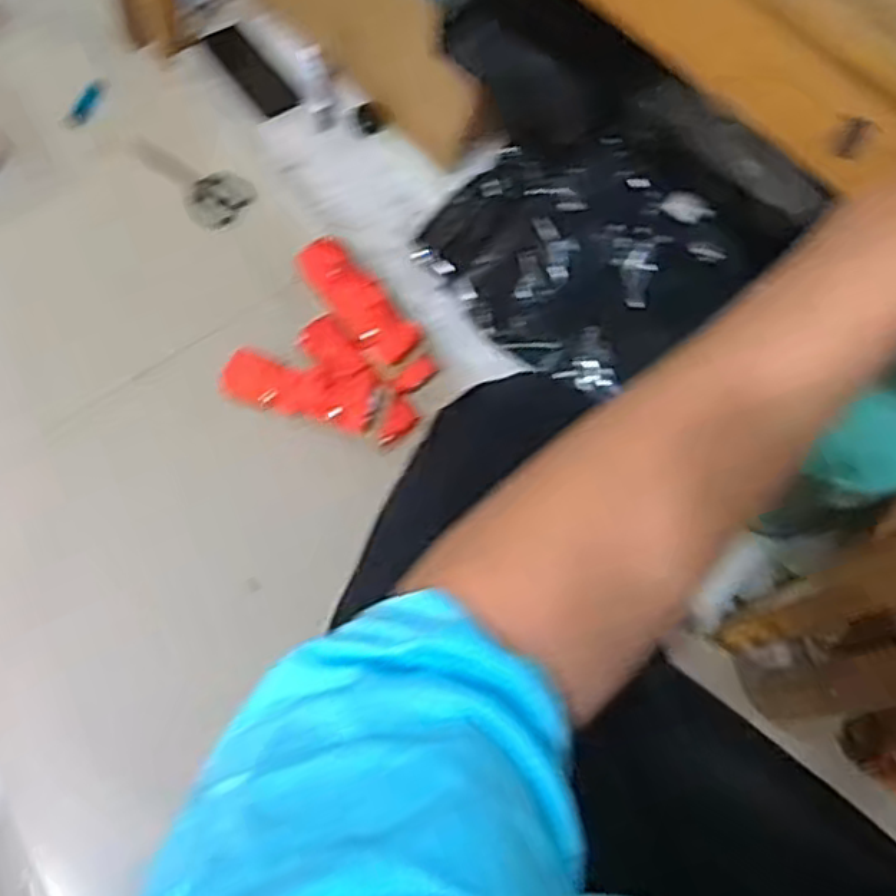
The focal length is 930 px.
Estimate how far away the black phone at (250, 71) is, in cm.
131.9
